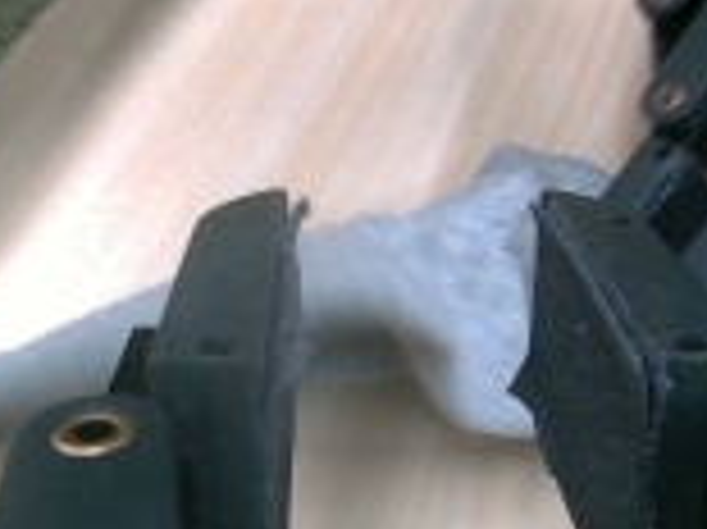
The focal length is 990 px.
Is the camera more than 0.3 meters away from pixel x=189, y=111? no
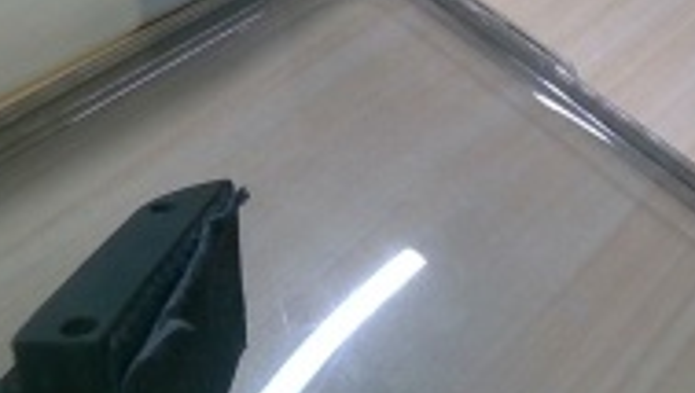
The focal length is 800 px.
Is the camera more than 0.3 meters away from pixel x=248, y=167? no
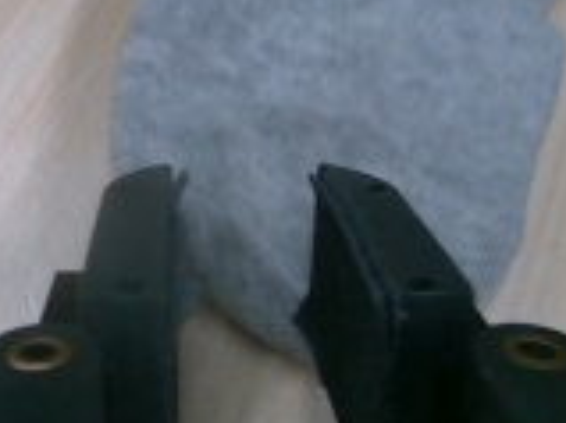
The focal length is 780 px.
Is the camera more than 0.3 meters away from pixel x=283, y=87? no
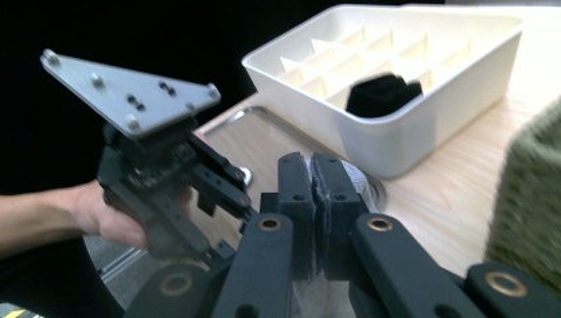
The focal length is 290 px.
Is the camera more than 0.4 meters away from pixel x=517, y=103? no
